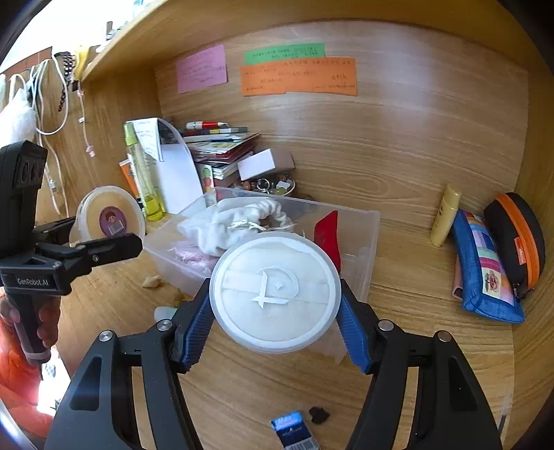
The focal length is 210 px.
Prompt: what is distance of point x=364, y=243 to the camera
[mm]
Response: 270

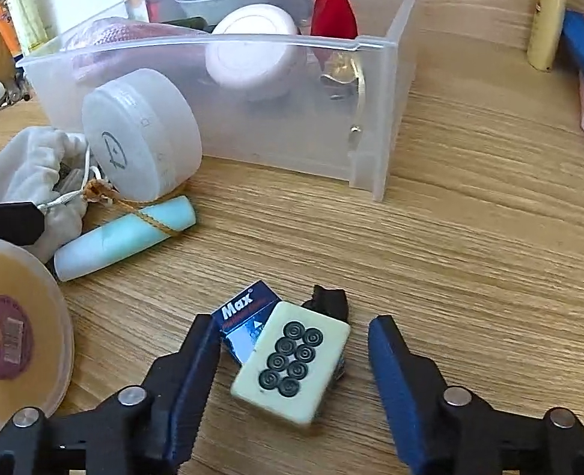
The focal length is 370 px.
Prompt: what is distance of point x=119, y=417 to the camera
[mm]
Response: 66

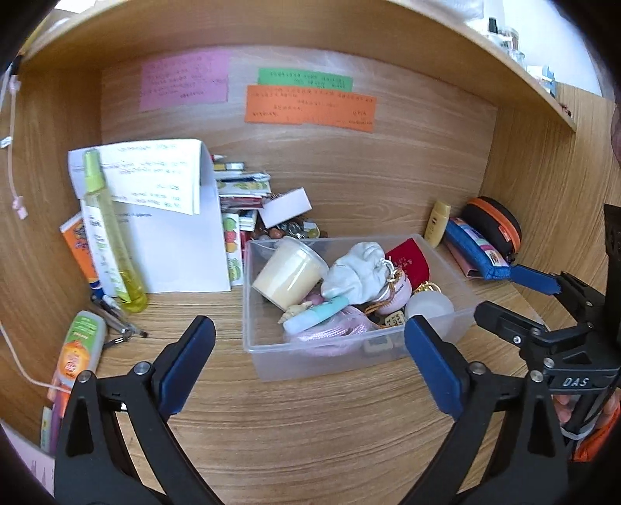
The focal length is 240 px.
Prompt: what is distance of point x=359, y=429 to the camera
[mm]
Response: 178

